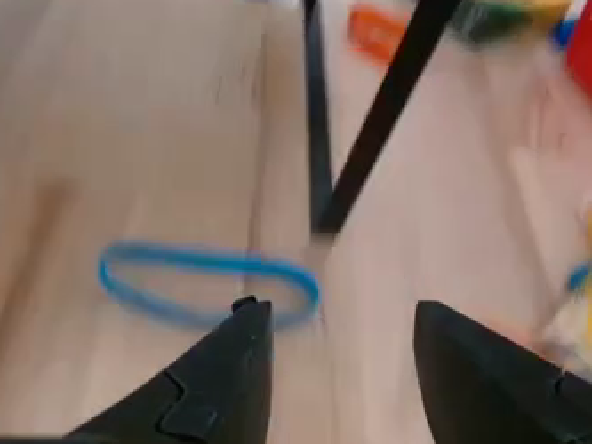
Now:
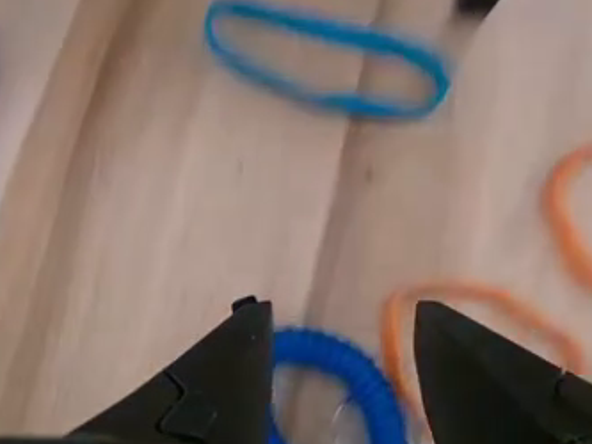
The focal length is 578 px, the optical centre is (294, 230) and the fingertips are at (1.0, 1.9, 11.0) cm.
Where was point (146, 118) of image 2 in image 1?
[47, 358]
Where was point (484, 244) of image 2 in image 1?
[375, 432]
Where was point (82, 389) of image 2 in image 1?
out of view
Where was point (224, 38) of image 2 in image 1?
[117, 278]
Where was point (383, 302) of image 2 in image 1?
out of view
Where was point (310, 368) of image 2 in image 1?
out of view
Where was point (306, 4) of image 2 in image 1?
[188, 241]
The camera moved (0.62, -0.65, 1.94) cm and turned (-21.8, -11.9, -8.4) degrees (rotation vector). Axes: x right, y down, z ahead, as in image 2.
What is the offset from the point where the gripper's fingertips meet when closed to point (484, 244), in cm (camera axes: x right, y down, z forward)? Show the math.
In image 1: (375, 432)
Lens distortion: small, but there's too little parallax to triangulate reliably
Depth by eye ~ 18.1 cm
Right of the camera = (x - centre x) * depth / focal length = (484 - 294) * 18.1 / 578 = 5.9 cm
Down from the camera = (y - centre y) * depth / focal length = (244 - 230) * 18.1 / 578 = 0.4 cm
From the fingertips = (right, down, depth) - fingertips = (5.9, 0.4, 18.1) - (1.0, 1.9, 11.0) = (4.9, -1.5, 7.1) cm
Between the fingers? no
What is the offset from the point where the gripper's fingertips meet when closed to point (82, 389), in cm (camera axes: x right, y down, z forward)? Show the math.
In image 1: out of view, so can't triangulate
Depth by eye ~ 15.6 cm
Right of the camera = (x - centre x) * depth / focal length = (82 - 294) * 15.6 / 578 = -5.7 cm
Down from the camera = (y - centre y) * depth / focal length = (389 - 230) * 15.6 / 578 = 4.3 cm
From the fingertips = (right, down, depth) - fingertips = (-5.7, 4.3, 15.6) - (1.0, 1.9, 11.0) = (-6.7, 2.4, 4.6) cm
Between the fingers? no
